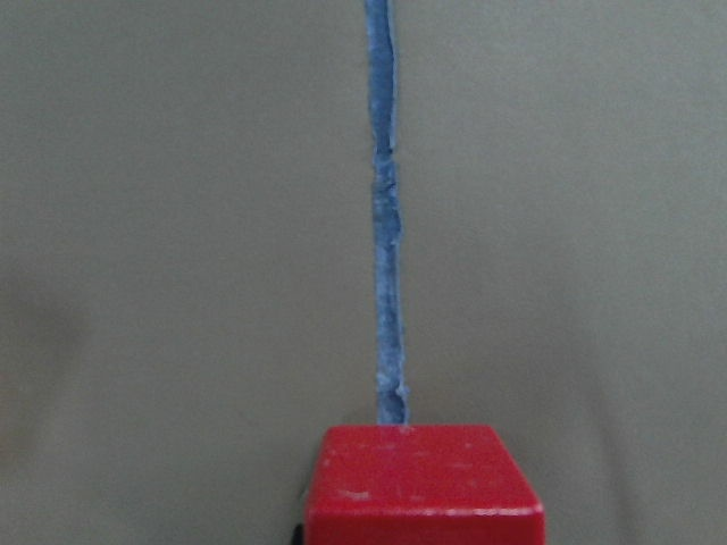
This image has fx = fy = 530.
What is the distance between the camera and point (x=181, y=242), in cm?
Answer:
16.6 centimetres
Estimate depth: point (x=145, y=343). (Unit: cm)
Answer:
16.5 centimetres
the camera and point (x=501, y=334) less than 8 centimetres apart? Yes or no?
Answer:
no
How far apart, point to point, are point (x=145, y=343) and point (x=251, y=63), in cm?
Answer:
9.5 centimetres
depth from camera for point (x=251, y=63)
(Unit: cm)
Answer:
16.7 centimetres
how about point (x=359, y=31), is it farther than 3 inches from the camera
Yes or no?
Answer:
yes
